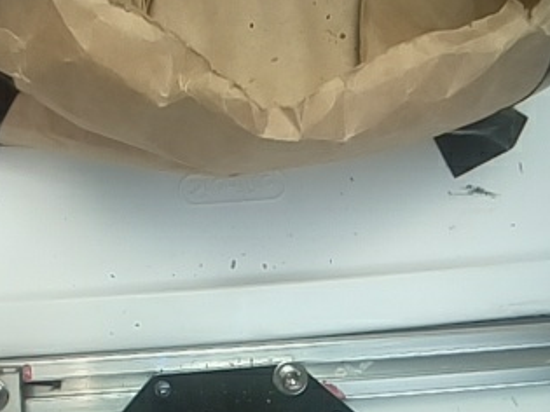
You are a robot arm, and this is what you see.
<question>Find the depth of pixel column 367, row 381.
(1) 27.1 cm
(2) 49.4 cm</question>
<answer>1</answer>
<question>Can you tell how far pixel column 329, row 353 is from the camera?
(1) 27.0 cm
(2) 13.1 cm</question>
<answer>1</answer>
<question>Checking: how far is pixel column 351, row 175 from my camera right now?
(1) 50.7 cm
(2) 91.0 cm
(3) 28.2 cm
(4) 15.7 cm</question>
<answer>3</answer>
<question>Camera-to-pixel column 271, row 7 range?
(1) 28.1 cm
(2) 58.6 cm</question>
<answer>1</answer>
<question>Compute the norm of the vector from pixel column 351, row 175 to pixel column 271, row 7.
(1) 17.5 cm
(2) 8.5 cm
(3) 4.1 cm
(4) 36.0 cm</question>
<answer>2</answer>
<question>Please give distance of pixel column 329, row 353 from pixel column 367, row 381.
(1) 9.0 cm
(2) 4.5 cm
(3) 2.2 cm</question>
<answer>3</answer>
